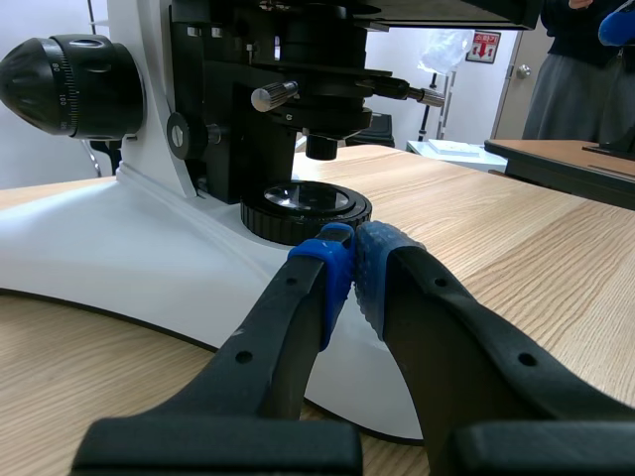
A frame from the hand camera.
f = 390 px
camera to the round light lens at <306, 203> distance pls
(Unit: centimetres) 18.4 centimetres
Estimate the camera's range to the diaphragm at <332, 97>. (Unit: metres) 0.175 metres
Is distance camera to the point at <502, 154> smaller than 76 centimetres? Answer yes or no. No
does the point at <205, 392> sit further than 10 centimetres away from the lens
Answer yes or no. No
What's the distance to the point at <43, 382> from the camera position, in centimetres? 18.3 centimetres
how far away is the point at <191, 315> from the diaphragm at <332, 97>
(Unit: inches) 4.8 inches
